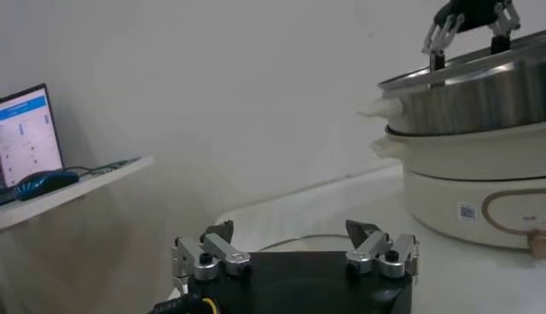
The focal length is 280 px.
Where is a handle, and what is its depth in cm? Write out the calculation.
Pixel: (386, 108)
Endpoints: (362, 108), (403, 108)
Size in pixels = 403 - 362 = 41 px
Real size ≈ 5.5 cm
Distance from the camera = focal length × real size / size in pixels = 280 × 5.5 / 41 = 37.6 cm
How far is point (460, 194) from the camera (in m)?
0.328
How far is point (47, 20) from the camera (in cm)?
70.2
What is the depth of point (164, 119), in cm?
73.7
